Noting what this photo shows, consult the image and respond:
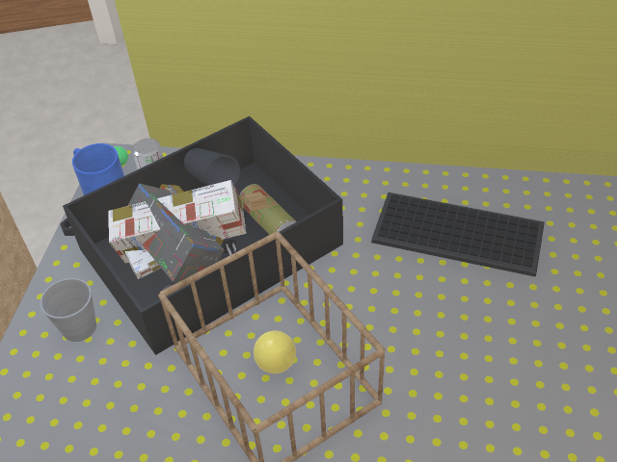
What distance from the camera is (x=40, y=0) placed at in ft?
11.529

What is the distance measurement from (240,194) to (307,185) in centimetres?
13.6

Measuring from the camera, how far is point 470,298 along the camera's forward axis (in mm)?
1318

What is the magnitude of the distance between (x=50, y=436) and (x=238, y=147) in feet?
2.148

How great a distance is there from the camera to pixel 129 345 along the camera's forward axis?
4.208 feet

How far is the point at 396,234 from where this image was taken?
4.608ft

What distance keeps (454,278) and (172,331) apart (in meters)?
0.504

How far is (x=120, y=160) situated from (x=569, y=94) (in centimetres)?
100.2

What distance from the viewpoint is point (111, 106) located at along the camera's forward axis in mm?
3175

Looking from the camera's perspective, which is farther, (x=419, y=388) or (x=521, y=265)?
(x=521, y=265)

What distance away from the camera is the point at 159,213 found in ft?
4.223

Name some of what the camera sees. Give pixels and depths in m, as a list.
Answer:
- cup (218,169): 1.439 m
- ball (274,352): 1.185 m

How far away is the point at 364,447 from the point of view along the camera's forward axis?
3.735 feet

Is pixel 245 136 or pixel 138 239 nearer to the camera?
pixel 138 239

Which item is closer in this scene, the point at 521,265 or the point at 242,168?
the point at 521,265

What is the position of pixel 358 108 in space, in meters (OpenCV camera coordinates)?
(0.120, -0.296, 1.817)

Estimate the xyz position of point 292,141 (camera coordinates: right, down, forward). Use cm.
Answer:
(-4.1, -22.8, 192.7)

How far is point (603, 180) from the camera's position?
4.926ft
